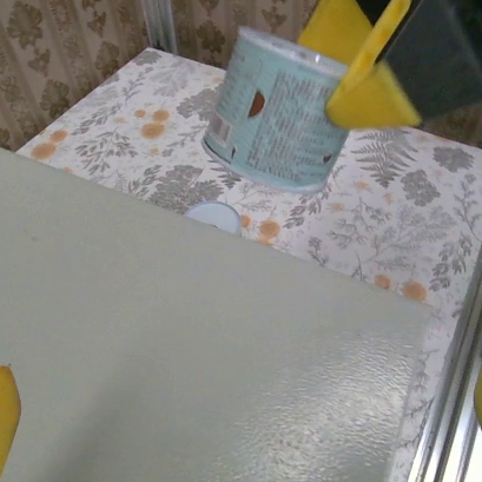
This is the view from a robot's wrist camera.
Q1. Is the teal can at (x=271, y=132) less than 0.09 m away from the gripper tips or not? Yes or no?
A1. No.

